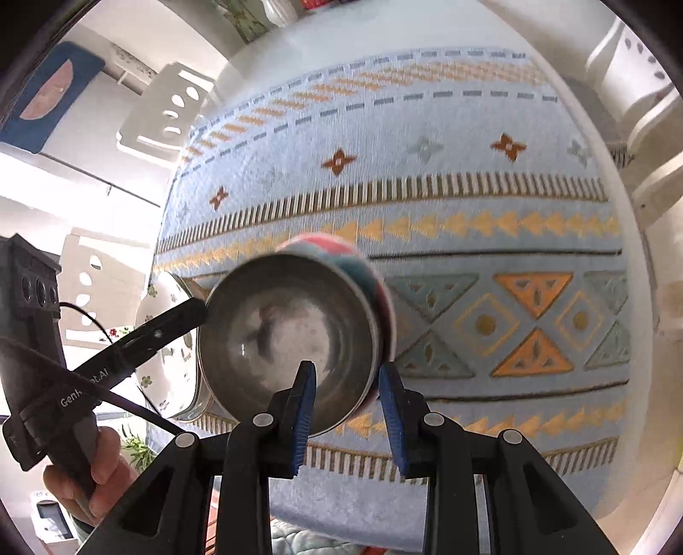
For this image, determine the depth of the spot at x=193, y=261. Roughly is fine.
14 inches
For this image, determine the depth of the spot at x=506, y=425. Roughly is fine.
7 inches
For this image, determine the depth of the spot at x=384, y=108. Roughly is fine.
11 inches
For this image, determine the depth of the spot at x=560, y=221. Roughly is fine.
7 inches
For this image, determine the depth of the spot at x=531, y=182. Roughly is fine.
8 inches
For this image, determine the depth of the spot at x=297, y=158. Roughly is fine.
12 inches
